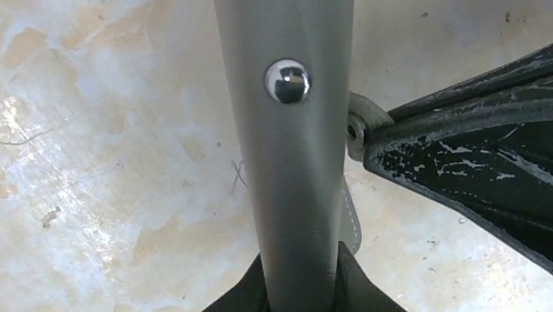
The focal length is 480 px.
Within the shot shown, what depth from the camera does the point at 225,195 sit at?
0.534ft

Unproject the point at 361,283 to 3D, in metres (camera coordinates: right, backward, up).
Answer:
(0.019, -0.106, -0.029)

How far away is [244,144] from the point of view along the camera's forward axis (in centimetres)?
7.9

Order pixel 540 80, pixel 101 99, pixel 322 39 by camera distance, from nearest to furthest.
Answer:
pixel 322 39 → pixel 540 80 → pixel 101 99

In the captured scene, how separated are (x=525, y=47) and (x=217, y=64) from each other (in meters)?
0.102

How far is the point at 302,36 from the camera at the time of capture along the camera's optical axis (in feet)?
0.226

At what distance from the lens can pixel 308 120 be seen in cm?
7.4

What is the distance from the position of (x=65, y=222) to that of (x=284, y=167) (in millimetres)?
110

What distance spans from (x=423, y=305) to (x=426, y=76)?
0.092 metres

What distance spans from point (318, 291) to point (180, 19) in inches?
3.65

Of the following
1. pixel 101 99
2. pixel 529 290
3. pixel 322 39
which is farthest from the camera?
pixel 529 290

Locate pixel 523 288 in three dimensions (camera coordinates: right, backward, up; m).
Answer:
(0.103, -0.190, -0.055)

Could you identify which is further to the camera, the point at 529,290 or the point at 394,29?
the point at 529,290

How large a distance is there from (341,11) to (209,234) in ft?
0.369

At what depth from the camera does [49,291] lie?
0.166 meters

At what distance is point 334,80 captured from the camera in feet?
0.241

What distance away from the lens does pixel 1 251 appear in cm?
16.0

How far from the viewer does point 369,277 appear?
0.180m

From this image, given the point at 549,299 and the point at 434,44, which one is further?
the point at 549,299

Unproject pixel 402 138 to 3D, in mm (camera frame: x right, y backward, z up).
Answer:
(31, -119, 4)

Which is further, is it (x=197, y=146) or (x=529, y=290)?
(x=529, y=290)

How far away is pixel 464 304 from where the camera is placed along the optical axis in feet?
0.621
